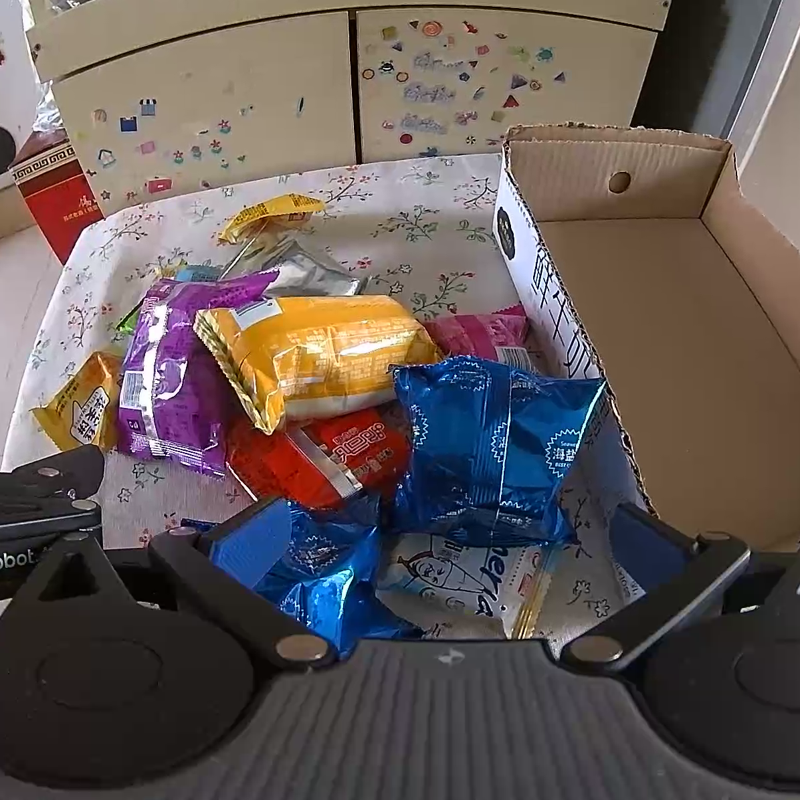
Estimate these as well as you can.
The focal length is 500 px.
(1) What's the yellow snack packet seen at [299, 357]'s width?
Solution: 5.6 centimetres, roughly.
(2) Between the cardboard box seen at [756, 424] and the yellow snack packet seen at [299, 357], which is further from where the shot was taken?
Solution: The cardboard box lies farther out.
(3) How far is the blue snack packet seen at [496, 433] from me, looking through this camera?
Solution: 18.5 centimetres, roughly.
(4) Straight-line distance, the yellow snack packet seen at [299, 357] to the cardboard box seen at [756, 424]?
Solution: About 26.7 centimetres apart.
